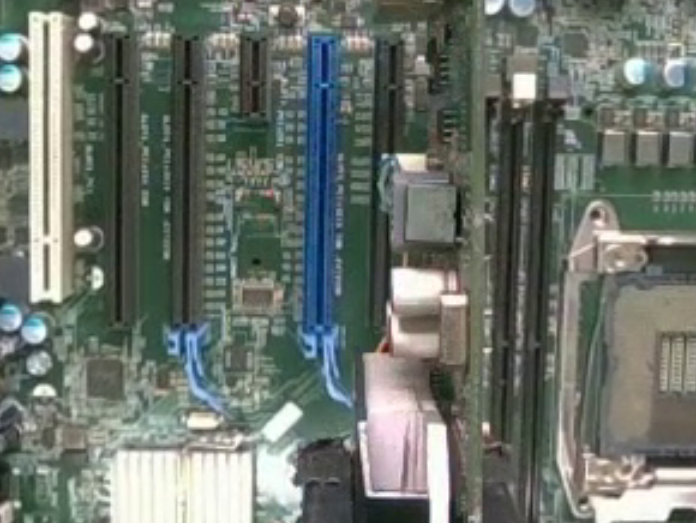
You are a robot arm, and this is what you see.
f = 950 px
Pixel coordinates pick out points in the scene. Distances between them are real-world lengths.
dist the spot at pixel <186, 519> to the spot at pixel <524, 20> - 18.8 centimeters
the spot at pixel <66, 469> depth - 30.2 centimeters
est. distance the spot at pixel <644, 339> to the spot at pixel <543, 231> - 4.8 centimeters
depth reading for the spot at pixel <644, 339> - 30.1 centimeters
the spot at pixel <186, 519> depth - 30.2 centimeters
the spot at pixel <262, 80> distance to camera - 28.0 centimeters
